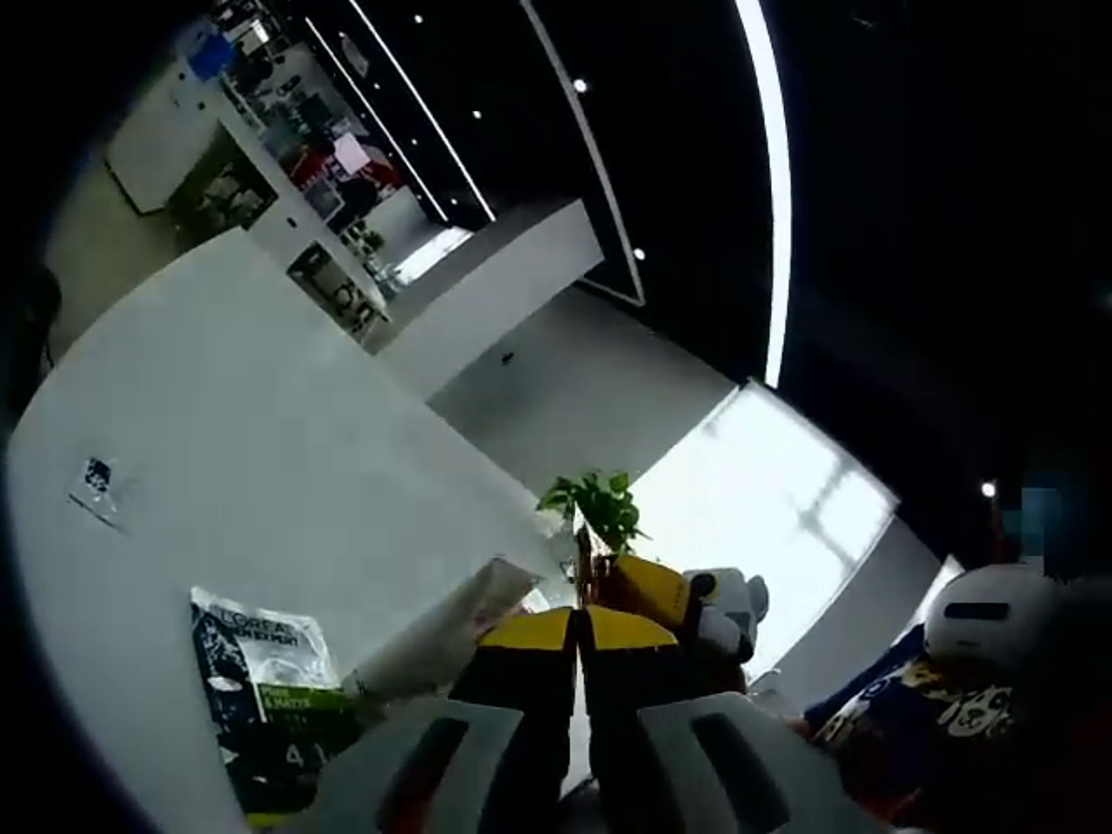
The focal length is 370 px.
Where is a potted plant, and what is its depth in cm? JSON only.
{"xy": [596, 508], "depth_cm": 122.7}
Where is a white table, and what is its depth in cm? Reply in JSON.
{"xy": [259, 417], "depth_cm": 32.3}
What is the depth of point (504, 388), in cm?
341.7
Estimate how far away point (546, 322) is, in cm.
370.0
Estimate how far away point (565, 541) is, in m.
1.256
